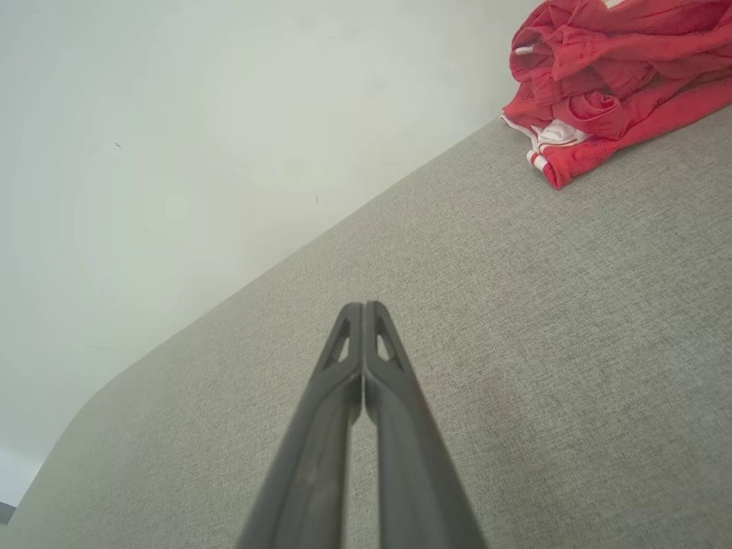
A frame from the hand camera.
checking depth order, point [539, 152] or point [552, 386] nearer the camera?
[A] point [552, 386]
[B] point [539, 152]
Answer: A
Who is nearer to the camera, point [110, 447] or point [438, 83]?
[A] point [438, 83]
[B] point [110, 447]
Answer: B
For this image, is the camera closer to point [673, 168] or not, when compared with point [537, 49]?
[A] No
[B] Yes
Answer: B
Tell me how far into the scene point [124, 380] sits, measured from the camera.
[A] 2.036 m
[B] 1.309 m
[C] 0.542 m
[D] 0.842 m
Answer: C
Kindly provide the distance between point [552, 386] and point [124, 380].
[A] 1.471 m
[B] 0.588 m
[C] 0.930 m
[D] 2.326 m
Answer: B
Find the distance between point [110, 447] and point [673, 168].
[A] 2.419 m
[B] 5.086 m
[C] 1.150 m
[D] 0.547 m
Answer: D
